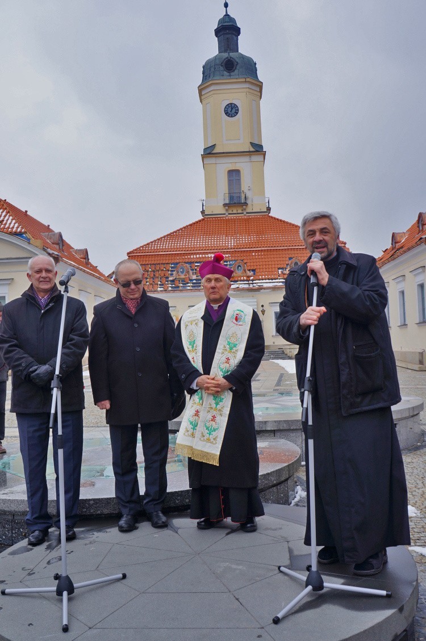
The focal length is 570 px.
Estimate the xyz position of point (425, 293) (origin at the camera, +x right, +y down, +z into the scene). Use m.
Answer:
(7.49, -0.94, 20.06)

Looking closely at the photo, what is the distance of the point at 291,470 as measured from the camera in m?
5.00

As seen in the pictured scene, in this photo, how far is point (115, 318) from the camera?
4.30 metres

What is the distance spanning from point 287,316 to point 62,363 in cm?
154

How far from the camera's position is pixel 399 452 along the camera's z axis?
3176mm

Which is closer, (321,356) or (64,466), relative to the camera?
(321,356)

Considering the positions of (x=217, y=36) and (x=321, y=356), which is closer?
(x=321, y=356)

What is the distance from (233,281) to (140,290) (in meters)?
29.7

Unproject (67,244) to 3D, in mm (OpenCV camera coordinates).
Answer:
(-7959, -4158, 31031)

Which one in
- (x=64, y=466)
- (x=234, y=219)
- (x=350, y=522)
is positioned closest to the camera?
(x=350, y=522)

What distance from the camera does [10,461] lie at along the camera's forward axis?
5781 millimetres

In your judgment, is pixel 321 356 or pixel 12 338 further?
pixel 12 338

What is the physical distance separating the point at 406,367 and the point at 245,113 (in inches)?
1007

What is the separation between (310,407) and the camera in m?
3.07

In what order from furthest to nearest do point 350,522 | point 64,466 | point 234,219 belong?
1. point 234,219
2. point 64,466
3. point 350,522

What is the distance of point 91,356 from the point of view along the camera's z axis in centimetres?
425

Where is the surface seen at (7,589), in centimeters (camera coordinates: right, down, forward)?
(-110, 144, 304)

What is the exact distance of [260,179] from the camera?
40.5 meters

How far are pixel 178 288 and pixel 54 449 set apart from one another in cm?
2981

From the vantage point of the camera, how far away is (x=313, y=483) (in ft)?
9.75

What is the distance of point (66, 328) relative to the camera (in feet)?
13.2

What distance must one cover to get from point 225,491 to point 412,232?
23210mm

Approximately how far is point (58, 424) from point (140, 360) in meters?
1.04
